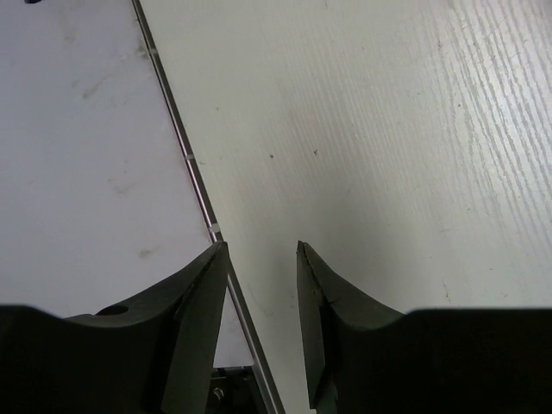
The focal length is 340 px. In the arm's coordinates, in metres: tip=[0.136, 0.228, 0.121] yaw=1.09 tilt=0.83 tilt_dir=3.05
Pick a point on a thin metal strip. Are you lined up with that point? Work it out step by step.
Thin metal strip: at (193, 172)
Going straight down, the gripper lands at: (325, 215)
Gap right in the image ≈ -0.116 m
Gap up in the image ≈ 0.031 m
Image right, in the arm's axes = (cos(yaw), sin(yaw)) = (cos(1.09), sin(1.09)) = (0.462, 0.887)
Image up, in the arm's axes = (-sin(yaw), cos(yaw)) = (-0.887, 0.462)
Move = gap right × image right + gap up × image up = -0.116 × (0.462, 0.887) + 0.031 × (-0.887, 0.462) = (-0.081, -0.089) m
Goal = tip + move = (0.136, 0.228) + (-0.081, -0.089) = (0.055, 0.139) m
Length of the move = √((-0.081)² + (-0.089)²) = 0.120 m
Lined up (within 0.02 m)? 0.120 ≥ 0.02, so no
